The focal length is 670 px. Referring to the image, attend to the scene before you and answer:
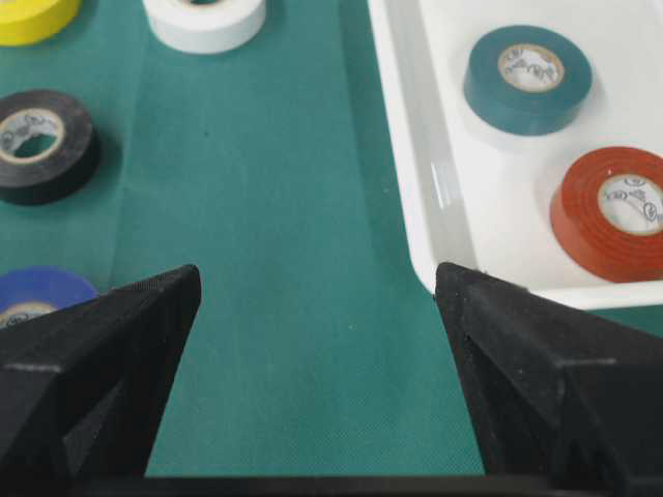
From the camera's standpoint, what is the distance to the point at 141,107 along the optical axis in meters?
0.39

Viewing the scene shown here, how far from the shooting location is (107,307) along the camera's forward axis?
119mm

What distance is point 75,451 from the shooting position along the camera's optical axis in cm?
11.6

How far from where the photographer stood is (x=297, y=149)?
1.238 feet

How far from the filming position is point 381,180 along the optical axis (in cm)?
36.7

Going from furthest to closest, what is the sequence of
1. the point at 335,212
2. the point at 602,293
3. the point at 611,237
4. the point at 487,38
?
the point at 487,38 > the point at 335,212 > the point at 611,237 > the point at 602,293

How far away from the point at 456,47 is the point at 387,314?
189mm

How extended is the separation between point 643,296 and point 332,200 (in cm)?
15.9

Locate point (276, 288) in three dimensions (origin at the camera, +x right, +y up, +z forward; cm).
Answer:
(-2.5, -1.4, 33.4)

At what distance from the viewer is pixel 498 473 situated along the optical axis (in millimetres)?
119

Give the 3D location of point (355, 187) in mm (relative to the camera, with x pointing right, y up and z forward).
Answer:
(16, 39, 365)

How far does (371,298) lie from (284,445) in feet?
0.27

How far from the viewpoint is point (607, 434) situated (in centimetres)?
7.8

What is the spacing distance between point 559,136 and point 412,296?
0.448 ft

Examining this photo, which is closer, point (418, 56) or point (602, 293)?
point (602, 293)

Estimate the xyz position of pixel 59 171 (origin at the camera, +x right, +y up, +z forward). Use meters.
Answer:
(-0.138, 0.045, 0.346)

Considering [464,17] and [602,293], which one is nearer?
[602,293]

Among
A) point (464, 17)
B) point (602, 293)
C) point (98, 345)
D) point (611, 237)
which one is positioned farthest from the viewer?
point (464, 17)

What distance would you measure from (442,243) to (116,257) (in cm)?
16.7

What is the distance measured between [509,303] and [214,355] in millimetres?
219

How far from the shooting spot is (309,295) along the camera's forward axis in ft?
1.09

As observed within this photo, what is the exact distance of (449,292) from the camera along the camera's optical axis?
14.7 cm

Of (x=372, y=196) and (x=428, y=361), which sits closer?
(x=428, y=361)
